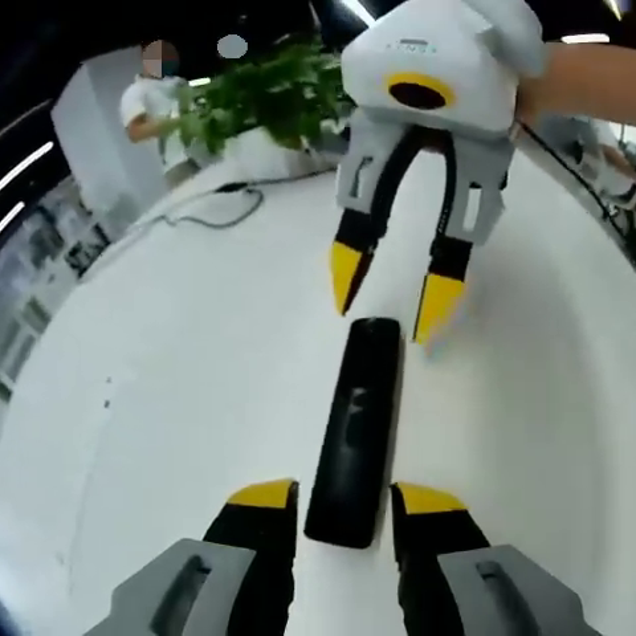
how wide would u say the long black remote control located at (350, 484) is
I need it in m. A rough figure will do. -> 0.04 m.
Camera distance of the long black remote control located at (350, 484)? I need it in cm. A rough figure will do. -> 15 cm.
